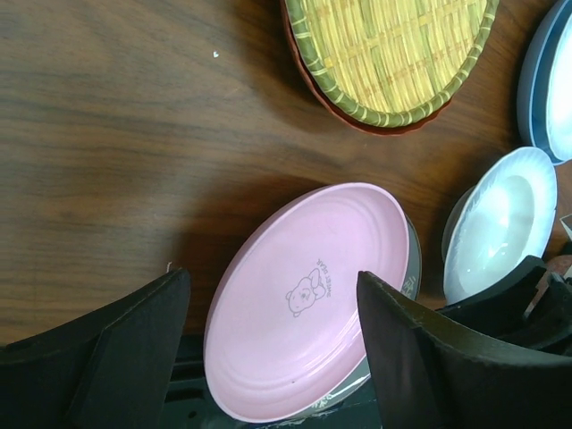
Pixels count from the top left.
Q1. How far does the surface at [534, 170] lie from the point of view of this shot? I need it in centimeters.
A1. 38.5 centimeters

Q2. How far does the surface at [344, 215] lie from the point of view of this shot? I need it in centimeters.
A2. 26.7 centimeters

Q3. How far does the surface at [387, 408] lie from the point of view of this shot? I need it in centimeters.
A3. 10.1 centimeters

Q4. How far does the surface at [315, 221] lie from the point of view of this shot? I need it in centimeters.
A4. 25.0 centimeters

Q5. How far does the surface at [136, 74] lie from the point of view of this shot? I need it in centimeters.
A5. 19.3 centimeters

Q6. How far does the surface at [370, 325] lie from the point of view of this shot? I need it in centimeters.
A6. 12.1 centimeters

